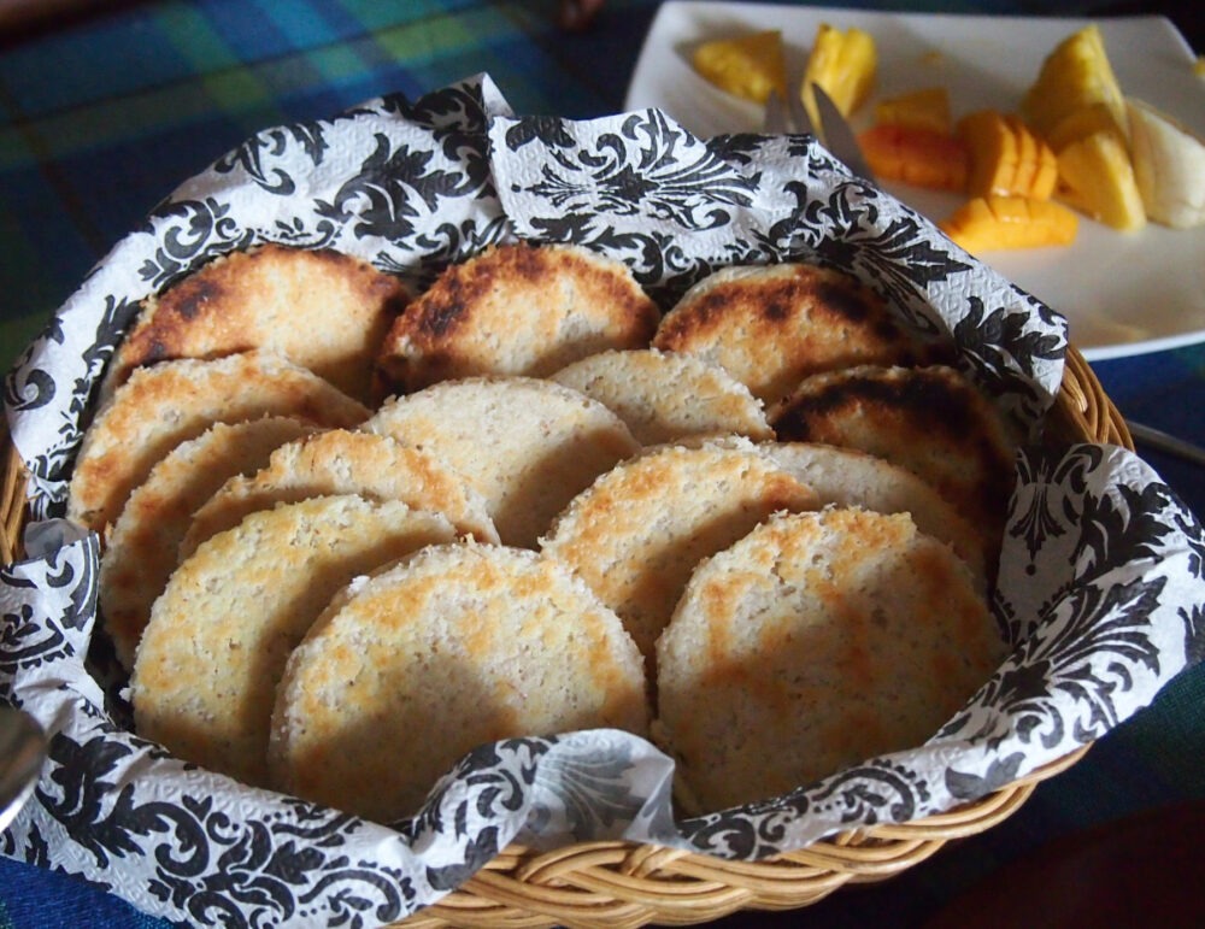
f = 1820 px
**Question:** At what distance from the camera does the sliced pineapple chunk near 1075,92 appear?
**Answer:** 66.4 centimeters from the camera.

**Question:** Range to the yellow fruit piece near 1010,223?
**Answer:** The depth is 62.7 centimeters.

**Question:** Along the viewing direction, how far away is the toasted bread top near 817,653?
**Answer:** About 46.3 centimeters from the camera.

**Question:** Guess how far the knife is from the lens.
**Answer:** 64.3 centimeters, roughly.

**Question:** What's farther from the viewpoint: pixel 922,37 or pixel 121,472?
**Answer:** It would be pixel 922,37.

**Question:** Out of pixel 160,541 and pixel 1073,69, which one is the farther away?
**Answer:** Pixel 1073,69 sits farther back.

